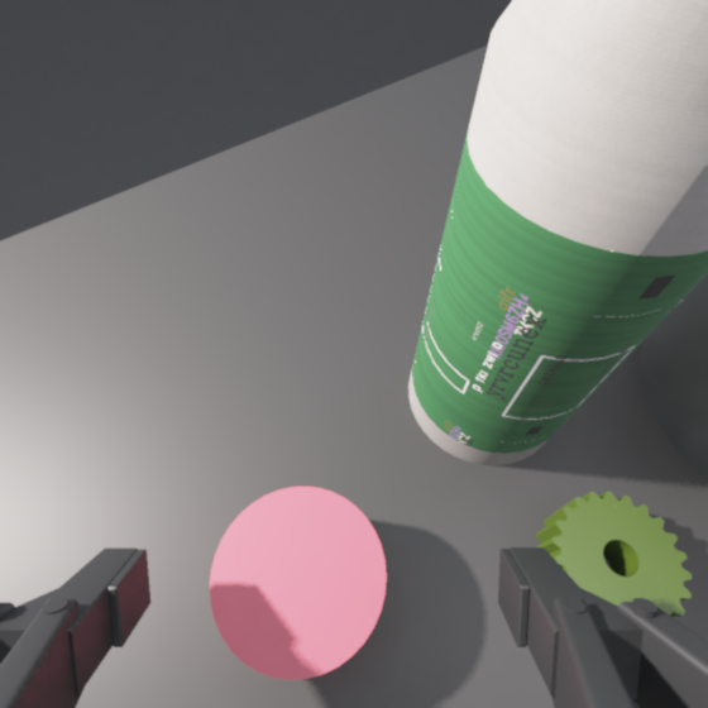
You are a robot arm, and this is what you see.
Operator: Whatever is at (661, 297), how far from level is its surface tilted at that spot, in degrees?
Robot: 90
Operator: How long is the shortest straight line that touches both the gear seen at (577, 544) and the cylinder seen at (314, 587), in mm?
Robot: 60
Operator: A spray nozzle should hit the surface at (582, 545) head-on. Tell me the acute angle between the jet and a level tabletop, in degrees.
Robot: 90
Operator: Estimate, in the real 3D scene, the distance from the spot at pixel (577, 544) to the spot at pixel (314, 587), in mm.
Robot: 93
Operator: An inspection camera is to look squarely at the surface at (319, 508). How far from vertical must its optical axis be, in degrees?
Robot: 0
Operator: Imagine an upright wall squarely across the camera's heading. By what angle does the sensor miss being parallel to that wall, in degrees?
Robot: 58
